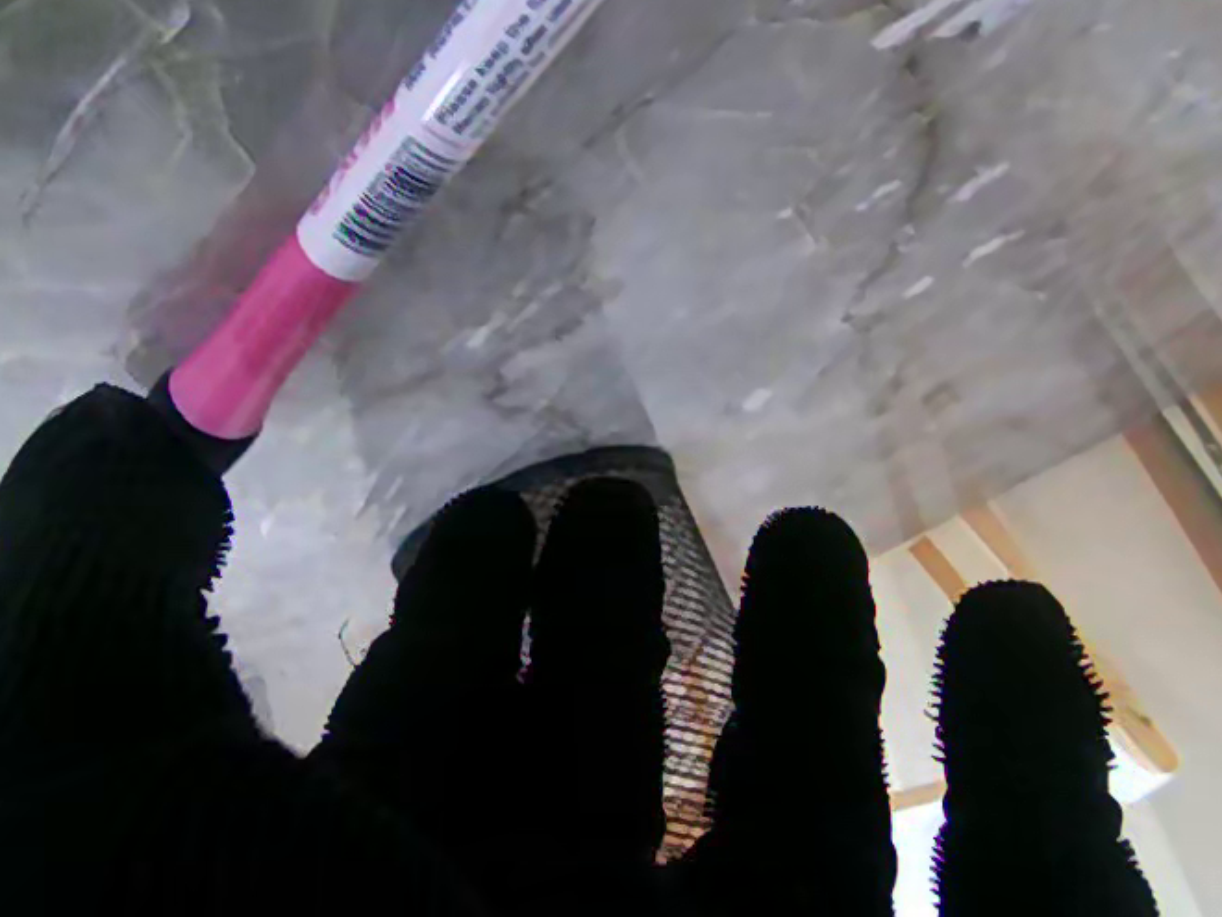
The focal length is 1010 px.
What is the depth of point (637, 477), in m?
0.254
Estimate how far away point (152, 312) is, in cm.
14.3
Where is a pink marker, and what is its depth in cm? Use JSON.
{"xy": [393, 167], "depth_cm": 12.1}
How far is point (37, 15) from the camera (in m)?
0.099
